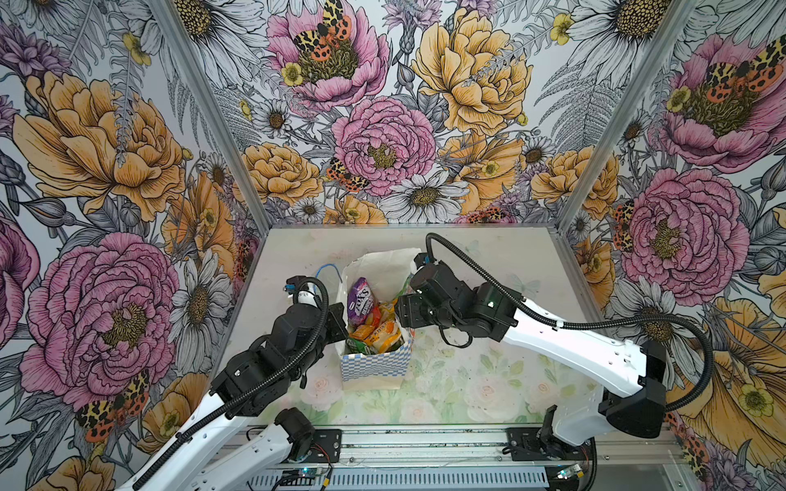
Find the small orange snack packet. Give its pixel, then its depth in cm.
(362, 333), 80.5 cm
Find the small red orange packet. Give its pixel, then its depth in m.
(376, 316), 0.832 m
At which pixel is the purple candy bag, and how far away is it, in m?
(361, 302), 0.881 m
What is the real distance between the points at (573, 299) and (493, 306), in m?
0.710
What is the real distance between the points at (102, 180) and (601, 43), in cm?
116.8
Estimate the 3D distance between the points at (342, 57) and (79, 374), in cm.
87.8
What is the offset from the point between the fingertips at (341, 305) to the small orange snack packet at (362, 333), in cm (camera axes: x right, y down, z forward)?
3.2, 9.2, 11.7
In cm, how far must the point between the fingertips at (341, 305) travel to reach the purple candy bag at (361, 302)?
19.6
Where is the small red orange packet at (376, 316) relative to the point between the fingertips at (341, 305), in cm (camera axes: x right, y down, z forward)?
6.7, 5.4, 14.5
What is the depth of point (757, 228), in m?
0.600
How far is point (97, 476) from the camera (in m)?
0.574
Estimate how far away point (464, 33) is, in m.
0.786
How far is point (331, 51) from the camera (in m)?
0.806
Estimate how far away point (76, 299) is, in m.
0.535
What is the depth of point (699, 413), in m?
0.715
